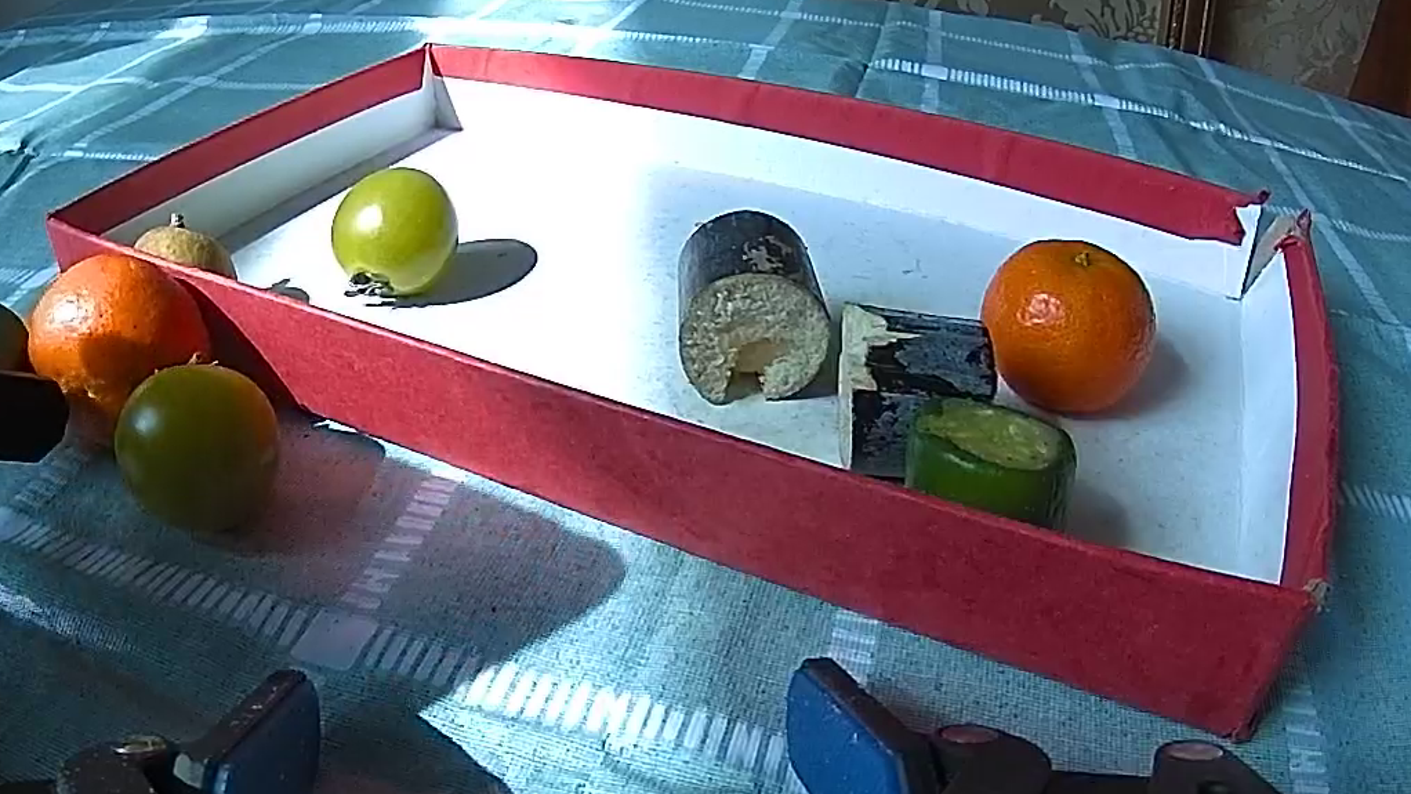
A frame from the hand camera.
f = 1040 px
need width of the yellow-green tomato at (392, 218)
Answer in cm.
It's about 3.4 cm across.
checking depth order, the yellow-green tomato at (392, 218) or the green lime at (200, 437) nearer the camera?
The nearer one is the green lime.
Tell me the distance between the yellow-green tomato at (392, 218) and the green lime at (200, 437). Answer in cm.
roughly 9.3 cm
